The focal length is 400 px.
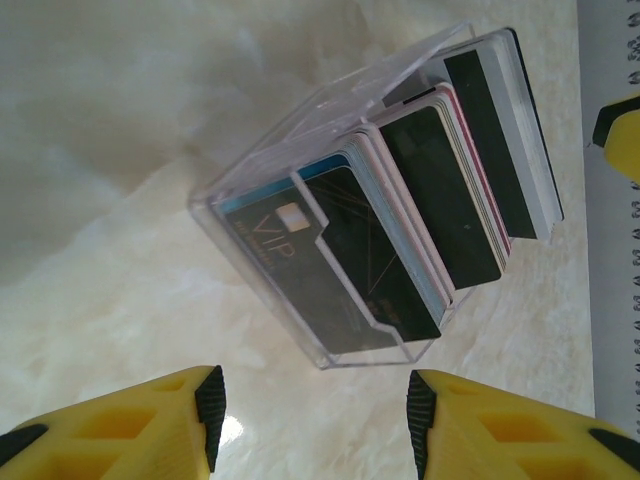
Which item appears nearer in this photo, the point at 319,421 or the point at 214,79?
the point at 214,79

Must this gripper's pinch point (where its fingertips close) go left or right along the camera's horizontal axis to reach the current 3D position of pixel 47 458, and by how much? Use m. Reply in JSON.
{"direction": "left", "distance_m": 0.039}

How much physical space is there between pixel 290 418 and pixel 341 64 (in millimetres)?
173

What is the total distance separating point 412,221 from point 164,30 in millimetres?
113

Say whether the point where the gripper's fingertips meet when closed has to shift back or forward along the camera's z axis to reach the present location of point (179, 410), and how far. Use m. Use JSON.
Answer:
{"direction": "back", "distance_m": 0.025}

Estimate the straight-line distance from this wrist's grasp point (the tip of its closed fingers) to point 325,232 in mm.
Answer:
56

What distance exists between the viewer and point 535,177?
15.2cm

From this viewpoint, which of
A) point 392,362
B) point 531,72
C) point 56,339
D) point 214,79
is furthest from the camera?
point 531,72

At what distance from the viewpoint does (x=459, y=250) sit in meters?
0.16

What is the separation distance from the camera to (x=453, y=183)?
14.4 centimetres

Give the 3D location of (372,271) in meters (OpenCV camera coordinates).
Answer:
(0.021, 0.010, 0.141)

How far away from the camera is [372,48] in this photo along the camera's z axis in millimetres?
211

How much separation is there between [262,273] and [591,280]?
50.5 cm

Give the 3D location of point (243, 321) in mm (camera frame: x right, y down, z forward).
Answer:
(-29, 33, 165)

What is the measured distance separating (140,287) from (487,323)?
266 millimetres

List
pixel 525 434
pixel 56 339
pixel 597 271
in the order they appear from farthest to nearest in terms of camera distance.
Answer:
pixel 597 271 > pixel 56 339 > pixel 525 434

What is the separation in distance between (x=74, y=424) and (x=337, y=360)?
0.14 meters

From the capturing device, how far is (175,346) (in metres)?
0.15

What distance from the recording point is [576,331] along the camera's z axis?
1.497 ft

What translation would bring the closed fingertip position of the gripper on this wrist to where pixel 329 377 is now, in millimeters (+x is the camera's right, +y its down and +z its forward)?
(7, 34, 105)

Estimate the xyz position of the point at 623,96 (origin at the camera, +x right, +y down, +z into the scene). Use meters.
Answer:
(0.348, -0.165, 0.437)

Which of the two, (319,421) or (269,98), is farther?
(319,421)

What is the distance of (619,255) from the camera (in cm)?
47.6

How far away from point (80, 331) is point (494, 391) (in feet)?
0.40

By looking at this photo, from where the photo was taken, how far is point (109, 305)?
0.430 feet

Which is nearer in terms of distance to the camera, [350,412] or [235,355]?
[235,355]

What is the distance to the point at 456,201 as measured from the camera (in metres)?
0.15
